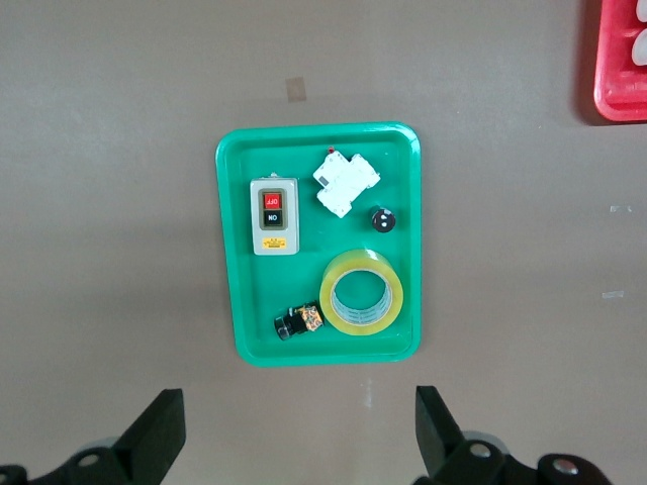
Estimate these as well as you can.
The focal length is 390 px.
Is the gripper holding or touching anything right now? No, nothing
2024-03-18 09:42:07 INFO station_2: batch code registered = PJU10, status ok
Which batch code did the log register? The log registered batch code PJU10.
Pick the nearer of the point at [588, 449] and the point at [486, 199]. The point at [486, 199]
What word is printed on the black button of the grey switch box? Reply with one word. ON
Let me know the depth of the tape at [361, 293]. 0.569 metres
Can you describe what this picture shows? A green tray on a plain grey-brown surface holds a push-button switch box, a white plastic device, a roll of tape and two small black parts, with black gripper fingers at the bottom edge and part of a red tray in the top right corner.
